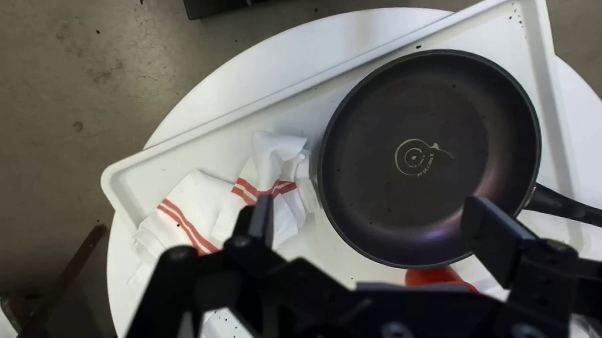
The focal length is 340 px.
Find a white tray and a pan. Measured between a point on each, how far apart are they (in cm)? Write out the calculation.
White tray: pixel (281, 110), depth ≈ 50.2 cm
Pan: pixel (423, 135), depth ≈ 51.5 cm
Gap in the image plane ≈ 21.3 cm
Depth gap = 51.5 - 50.2 = 1.3 cm
Total distance = sqrt(gap in the image plane^2 + depth gap^2) = sqrt(21.3^2 + 1.3^2) = 21.3 cm
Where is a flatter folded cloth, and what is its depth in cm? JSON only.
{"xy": [197, 206], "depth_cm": 50.9}
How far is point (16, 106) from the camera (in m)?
1.202
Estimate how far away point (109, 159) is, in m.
1.283
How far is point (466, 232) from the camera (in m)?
0.158
